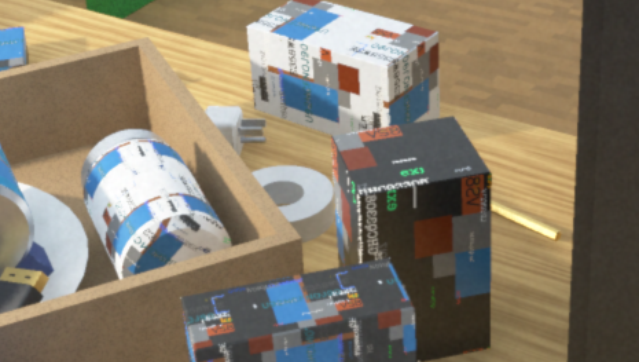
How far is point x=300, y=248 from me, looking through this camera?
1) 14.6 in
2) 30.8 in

2

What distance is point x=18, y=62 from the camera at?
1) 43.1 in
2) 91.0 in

1

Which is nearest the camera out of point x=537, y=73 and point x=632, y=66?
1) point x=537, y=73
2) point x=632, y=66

2

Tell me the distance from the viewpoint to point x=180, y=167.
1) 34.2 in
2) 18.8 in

1

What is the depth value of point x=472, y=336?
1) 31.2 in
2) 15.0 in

1

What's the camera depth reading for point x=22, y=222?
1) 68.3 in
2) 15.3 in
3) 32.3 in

3

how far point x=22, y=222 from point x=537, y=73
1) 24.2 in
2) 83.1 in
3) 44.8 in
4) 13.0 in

2

